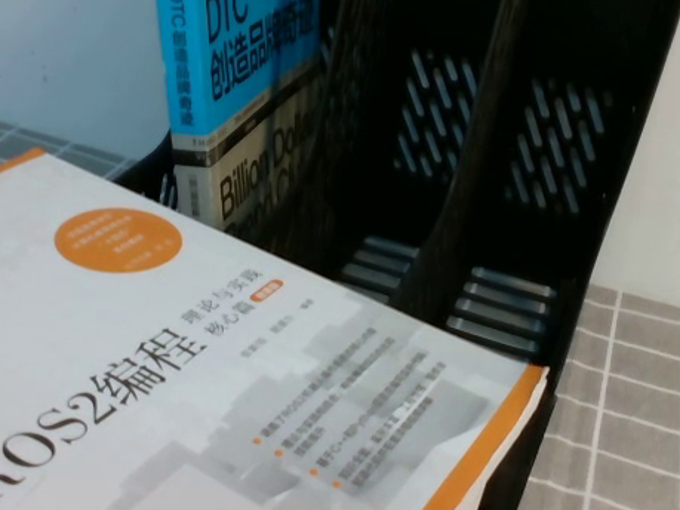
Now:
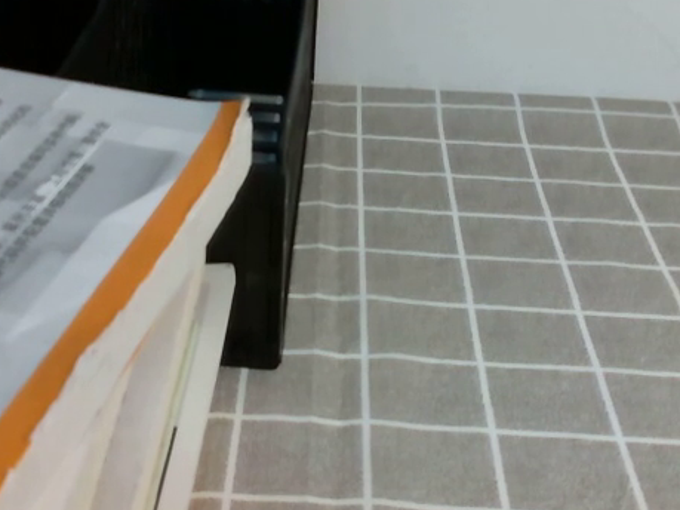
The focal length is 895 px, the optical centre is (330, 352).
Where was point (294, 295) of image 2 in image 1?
[530, 478]
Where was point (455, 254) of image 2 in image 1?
[677, 474]
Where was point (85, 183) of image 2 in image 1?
[425, 412]
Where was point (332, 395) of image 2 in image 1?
out of view
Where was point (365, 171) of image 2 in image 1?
[610, 374]
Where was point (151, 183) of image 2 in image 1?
[469, 423]
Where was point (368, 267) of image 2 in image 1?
[596, 467]
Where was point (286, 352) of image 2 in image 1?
out of view
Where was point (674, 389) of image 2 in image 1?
out of view
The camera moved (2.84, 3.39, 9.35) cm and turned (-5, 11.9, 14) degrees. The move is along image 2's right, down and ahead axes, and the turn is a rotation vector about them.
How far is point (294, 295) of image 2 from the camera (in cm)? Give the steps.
Same point in image 1: (530, 478)
Lens distortion: small
With the camera's turn undone = (530, 478) rotated by (5, -11.9, -14) degrees = (356, 369)
Disparity in y = 369 - 295 = 74 px
Pixels from centre = 369 - 352 = 17 px
Depth = (focal length * move down - pixels from centre * move ahead) / disparity = (895 * 3.39 - 17 * 9.35) / 74 = (3034.05 - 158.95) / 74 = 2875.1 / 74 = 38.9 cm
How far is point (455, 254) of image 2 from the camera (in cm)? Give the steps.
Same point in image 1: (677, 474)
Lens distortion: small
With the camera's turn undone = (677, 474) rotated by (5, -11.9, -14) degrees = (485, 331)
Disparity in y = 331 - 254 = 77 px
Pixels from centre = 331 - 352 = -21 px
Depth = (focal length * move down - pixels from centre * move ahead) / disparity = (895 * 3.39 - (-21) * 9.35) / 77 = (3034.05 - (-196.35)) / 77 = 3230.4 / 77 = 42.0 cm
